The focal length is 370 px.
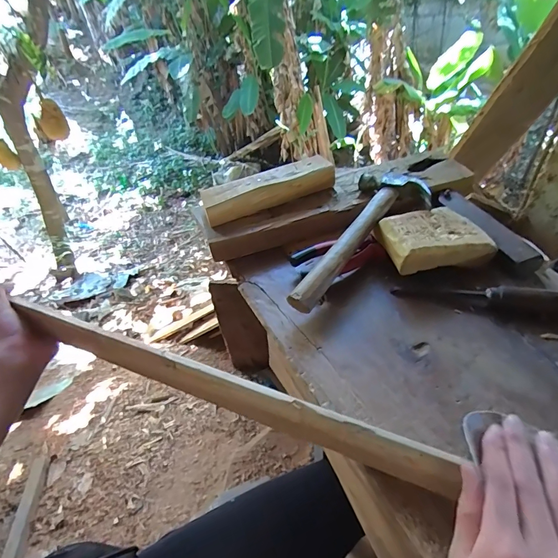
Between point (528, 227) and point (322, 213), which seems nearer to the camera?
point (322, 213)

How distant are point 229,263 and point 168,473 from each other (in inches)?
32.47

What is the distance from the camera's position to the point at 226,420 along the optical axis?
1189mm

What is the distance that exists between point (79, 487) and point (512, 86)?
1479 millimetres

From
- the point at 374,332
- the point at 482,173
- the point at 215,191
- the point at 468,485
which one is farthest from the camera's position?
the point at 482,173

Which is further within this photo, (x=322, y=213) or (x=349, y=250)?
(x=322, y=213)

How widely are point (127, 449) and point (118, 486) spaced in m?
0.113

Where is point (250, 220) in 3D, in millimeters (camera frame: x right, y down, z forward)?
(-45, -92, 584)

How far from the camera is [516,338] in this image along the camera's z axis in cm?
42.6

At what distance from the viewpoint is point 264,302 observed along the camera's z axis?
506 millimetres

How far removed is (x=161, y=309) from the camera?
8.660ft

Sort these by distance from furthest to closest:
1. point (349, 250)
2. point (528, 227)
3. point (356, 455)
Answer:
point (528, 227), point (349, 250), point (356, 455)

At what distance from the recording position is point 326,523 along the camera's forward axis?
53.6 centimetres

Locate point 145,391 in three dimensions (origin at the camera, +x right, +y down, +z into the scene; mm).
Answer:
(-491, 414, 1364)

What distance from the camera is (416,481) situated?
0.318m

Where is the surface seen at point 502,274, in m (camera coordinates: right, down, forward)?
(0.292, -0.006, 0.483)

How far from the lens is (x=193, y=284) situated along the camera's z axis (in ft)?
9.199

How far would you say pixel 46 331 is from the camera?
1.577 feet

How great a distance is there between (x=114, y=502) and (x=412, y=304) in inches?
40.68

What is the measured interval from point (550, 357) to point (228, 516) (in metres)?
0.463

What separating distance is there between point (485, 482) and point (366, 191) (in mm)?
453

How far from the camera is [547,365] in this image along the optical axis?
0.396 metres

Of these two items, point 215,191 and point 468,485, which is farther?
point 215,191
